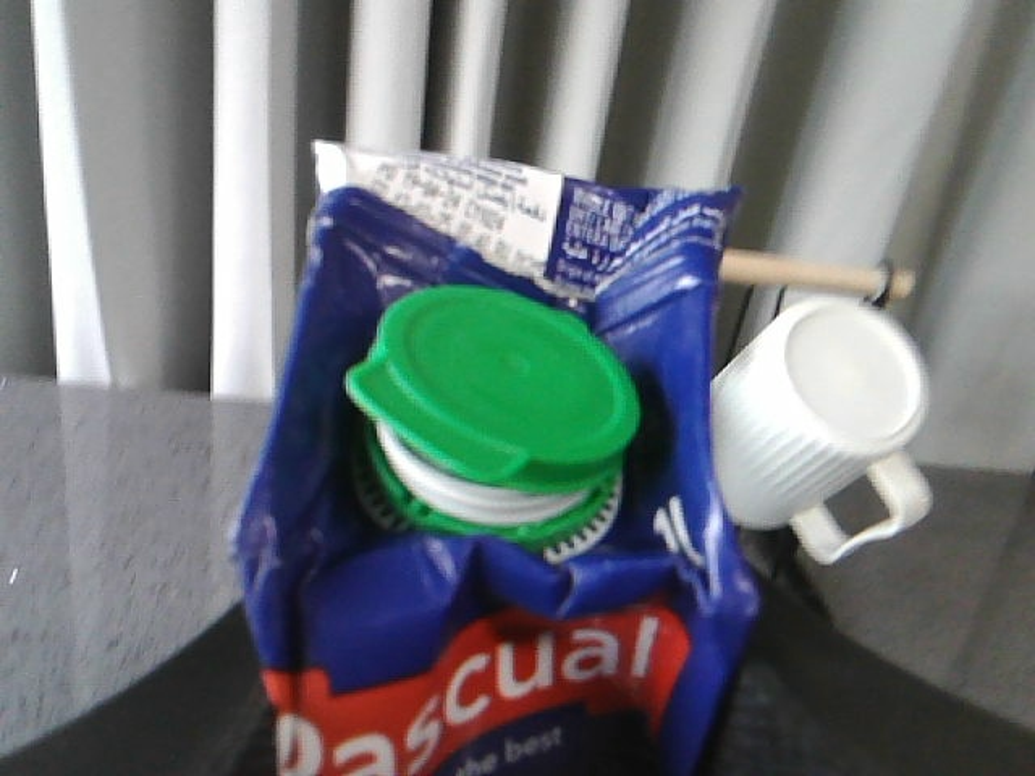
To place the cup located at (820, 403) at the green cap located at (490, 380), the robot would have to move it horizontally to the left in the image.
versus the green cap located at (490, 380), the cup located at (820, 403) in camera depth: farther
